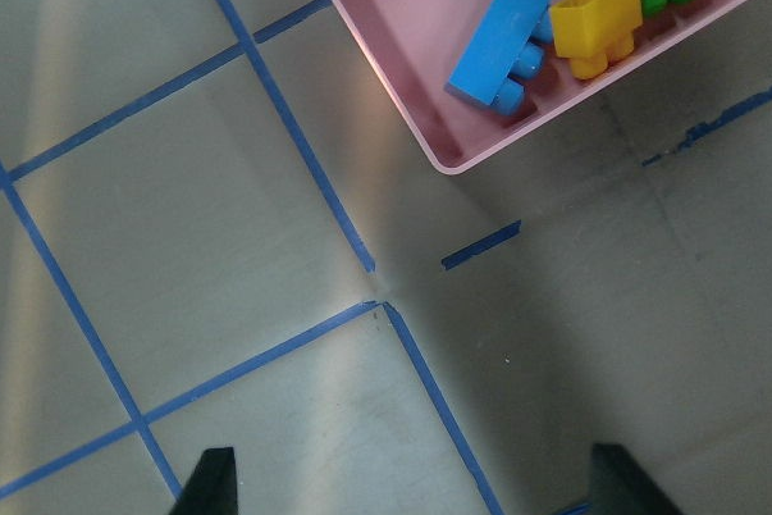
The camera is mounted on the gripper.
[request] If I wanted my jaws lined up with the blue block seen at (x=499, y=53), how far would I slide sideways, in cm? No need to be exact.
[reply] For the blue block seen at (x=499, y=53): 9 cm to the right.
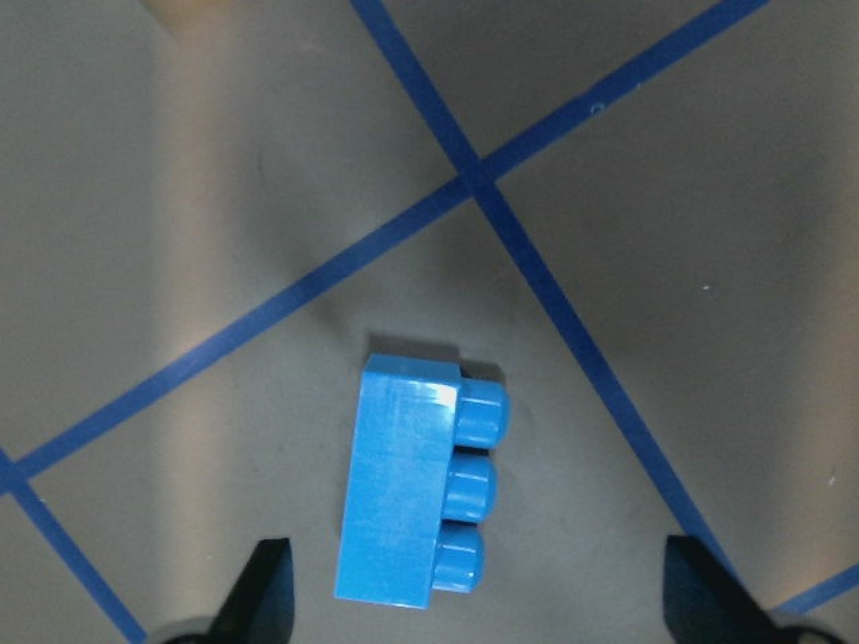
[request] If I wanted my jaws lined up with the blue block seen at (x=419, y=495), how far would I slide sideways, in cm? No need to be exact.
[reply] For the blue block seen at (x=419, y=495): 2 cm to the left.
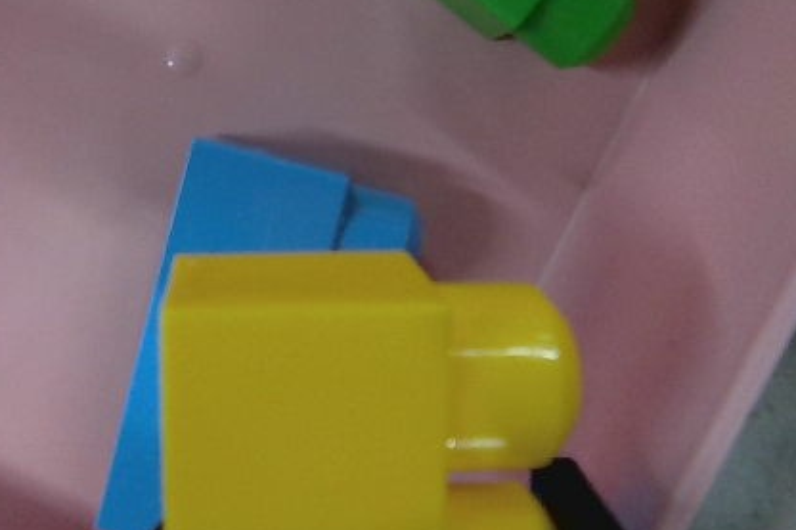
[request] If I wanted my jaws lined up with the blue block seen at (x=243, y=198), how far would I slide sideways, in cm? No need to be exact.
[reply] For the blue block seen at (x=243, y=198): 3 cm to the left.
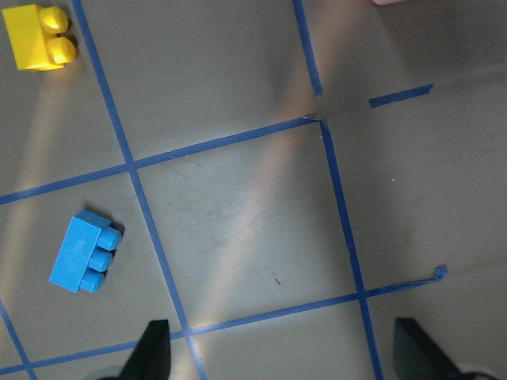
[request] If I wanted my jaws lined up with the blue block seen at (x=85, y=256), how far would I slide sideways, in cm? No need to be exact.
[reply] For the blue block seen at (x=85, y=256): 22 cm to the left.
